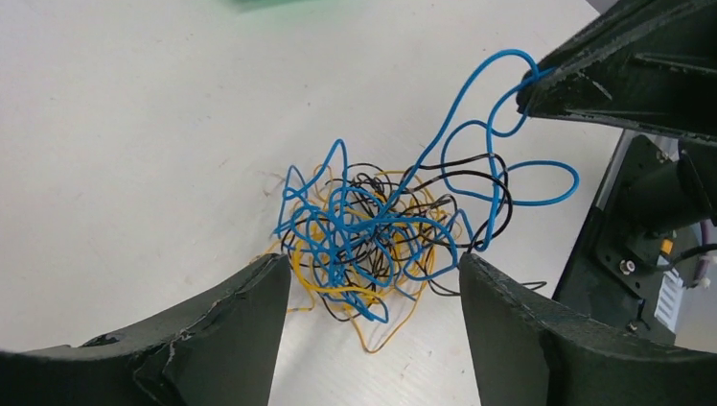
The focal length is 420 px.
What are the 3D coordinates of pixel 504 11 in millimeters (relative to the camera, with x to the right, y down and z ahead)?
(168, -219, 471)

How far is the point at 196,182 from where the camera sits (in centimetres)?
28.3

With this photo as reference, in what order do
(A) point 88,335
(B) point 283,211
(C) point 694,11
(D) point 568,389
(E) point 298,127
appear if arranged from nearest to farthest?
1. (D) point 568,389
2. (C) point 694,11
3. (A) point 88,335
4. (B) point 283,211
5. (E) point 298,127

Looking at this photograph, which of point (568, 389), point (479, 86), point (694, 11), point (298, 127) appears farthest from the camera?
point (479, 86)

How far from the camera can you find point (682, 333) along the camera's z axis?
0.38 meters

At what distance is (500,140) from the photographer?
1.296 feet

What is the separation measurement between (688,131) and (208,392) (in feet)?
0.60

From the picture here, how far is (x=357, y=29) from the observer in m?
0.38

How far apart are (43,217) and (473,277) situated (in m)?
0.25

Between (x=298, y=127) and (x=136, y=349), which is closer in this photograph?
(x=136, y=349)

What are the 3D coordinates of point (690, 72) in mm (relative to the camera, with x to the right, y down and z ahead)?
(118, -46, 142)

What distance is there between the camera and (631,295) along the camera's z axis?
1.257 feet

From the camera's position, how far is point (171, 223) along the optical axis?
26.8 centimetres

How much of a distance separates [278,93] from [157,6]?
110 mm

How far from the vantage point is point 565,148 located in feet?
1.39

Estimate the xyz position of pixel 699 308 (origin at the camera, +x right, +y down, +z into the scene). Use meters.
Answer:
(0.349, 0.108, 0.403)

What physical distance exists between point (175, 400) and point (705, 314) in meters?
0.52

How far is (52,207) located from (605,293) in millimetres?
435

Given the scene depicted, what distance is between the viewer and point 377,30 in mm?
391

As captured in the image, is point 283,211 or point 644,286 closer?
point 283,211

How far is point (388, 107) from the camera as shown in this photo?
36.2cm

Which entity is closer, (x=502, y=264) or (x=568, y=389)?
(x=568, y=389)

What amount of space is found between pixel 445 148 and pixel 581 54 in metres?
0.22
